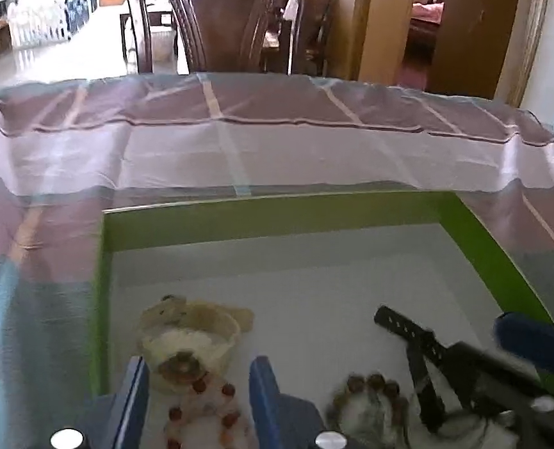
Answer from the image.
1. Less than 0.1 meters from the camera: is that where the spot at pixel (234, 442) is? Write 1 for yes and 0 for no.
0
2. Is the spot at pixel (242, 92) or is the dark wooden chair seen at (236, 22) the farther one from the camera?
the dark wooden chair seen at (236, 22)
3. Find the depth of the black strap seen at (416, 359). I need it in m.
~0.253 meters
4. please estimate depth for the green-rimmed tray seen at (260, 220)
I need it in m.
~0.273 meters
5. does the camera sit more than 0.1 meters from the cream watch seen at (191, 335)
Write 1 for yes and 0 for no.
1
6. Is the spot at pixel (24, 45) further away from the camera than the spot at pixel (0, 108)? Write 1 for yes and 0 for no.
1
